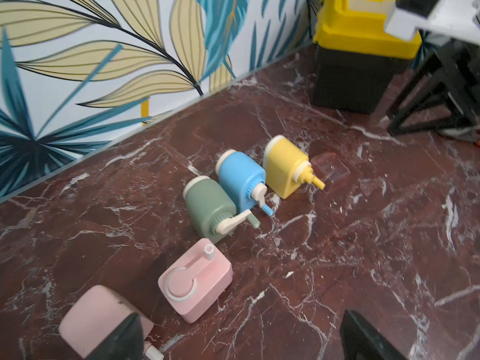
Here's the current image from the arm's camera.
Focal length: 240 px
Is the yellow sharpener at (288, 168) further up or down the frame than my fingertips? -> Up.
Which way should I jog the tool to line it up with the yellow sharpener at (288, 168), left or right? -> Right.
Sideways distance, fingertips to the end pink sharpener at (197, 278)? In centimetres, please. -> 5.2 centimetres to the left.
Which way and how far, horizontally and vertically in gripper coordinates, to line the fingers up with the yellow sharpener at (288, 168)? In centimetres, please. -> 7.1 centimetres to the right and 5.1 centimetres down.
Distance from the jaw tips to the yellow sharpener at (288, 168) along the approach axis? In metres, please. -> About 0.271 metres.
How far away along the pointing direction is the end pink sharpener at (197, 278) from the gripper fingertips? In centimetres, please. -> About 13.7 centimetres.
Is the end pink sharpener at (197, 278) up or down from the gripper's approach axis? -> Down.
